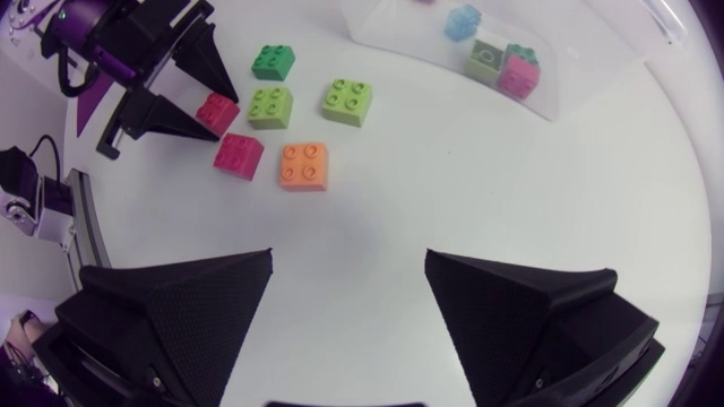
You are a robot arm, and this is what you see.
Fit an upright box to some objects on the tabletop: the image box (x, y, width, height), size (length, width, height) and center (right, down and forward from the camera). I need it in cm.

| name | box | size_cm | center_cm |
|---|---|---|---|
| orange toy block | [279, 142, 49, 49] | [3.2, 3.2, 2.2] | [-4.1, -2.5, 18.6] |

